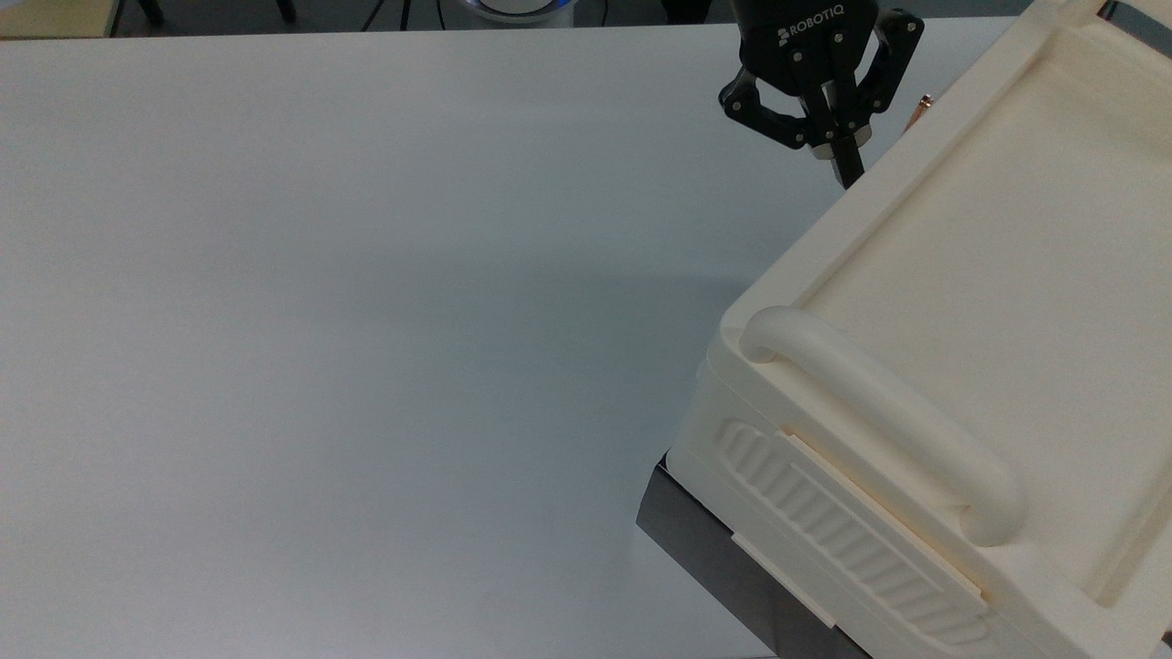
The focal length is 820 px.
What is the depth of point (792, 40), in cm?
48.8
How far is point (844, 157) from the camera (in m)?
0.531
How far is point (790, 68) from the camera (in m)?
0.489
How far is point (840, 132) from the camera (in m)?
0.535
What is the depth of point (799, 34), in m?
0.487
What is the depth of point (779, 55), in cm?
49.3
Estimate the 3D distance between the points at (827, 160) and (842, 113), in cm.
3.3
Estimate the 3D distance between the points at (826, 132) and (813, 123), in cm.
1.1
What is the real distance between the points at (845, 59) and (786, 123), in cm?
5.0
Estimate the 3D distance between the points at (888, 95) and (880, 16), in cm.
4.7
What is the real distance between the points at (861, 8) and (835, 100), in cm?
6.3
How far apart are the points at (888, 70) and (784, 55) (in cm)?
6.6
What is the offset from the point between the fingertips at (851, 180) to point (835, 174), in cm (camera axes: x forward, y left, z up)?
-1.0, 1.3, 0.2
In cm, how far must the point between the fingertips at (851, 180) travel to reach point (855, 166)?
1.8
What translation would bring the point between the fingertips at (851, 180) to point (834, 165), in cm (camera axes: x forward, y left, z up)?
-1.3, 1.5, 0.8
